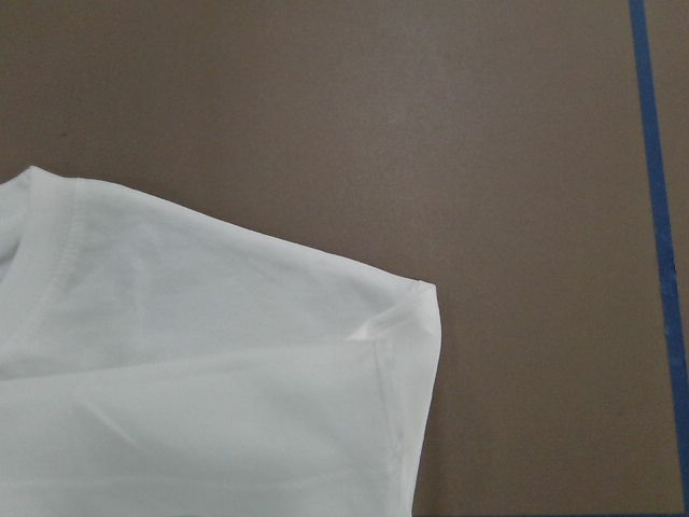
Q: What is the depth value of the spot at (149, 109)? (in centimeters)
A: The spot at (149, 109) sits about 26.4 centimeters away.
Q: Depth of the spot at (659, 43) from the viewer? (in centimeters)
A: 30.7 centimeters, roughly.
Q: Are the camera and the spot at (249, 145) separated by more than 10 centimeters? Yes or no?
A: Yes.
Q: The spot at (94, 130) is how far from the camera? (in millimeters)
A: Looks like 259 millimeters.
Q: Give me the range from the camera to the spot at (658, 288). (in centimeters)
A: About 27.1 centimeters from the camera.
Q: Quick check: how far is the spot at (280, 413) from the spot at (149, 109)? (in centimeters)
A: They're about 17.1 centimeters apart.
